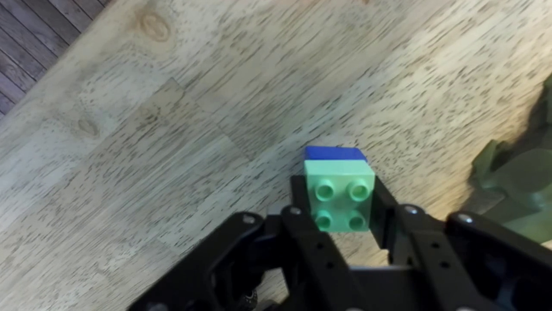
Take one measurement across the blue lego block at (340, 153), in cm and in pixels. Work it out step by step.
True size ≈ 3.1 cm
Endpoints: (304, 152), (363, 154)
Apparent size = √((363 − 304)² + (154 − 152)²) = 59 px
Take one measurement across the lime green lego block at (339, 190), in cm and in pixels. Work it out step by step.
True size ≈ 3.5 cm
Endpoints: (339, 160), (339, 231)
Apparent size = 231 − 160 = 71 px
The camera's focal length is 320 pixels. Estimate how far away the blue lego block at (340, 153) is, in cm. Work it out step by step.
Distance = focal length × true size / apparent size = 320 × 3.1 / 59 = 16.8 cm
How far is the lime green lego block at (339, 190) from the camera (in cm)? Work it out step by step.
Distance = focal length × true size / apparent size = 320 × 3.5 / 71 = 15.8 cm
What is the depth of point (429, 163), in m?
0.188
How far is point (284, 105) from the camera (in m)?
0.171
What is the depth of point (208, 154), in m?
0.180
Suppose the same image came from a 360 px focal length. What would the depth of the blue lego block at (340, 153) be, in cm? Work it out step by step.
Distance = focal length × true size / apparent size = 360 × 3.1 / 59 = 18.9 cm
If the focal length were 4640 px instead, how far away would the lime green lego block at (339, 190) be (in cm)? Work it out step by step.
Distance = focal length × true size / apparent size = 4640 × 3.5 / 71 = 228.7 cm
